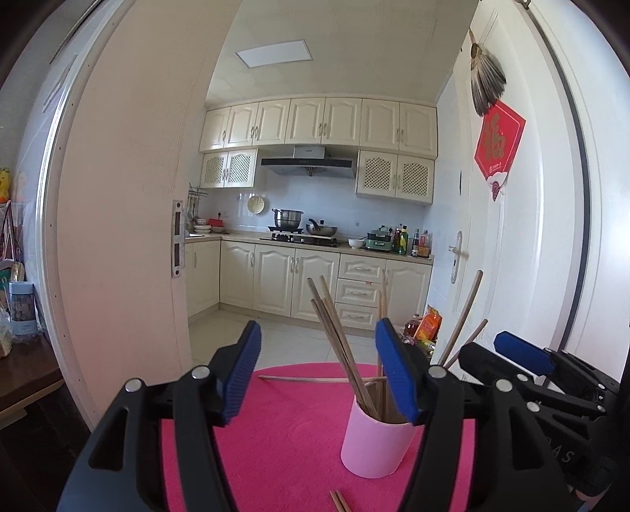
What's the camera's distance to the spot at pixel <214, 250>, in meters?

2.164 m

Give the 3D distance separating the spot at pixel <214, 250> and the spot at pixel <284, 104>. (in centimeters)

164.3 cm

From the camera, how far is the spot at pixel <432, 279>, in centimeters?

187.5 cm

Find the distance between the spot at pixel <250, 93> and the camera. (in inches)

79.1 in

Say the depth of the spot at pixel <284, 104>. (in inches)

82.4 in

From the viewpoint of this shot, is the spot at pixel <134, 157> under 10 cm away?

Nope

